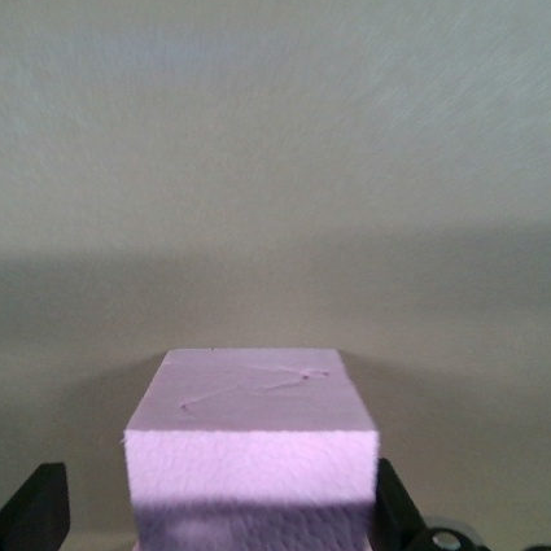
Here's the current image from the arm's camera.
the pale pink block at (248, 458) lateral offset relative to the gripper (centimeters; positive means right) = 1.0
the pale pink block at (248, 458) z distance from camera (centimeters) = 12.3
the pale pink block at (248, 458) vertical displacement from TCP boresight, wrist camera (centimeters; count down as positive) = -2.2
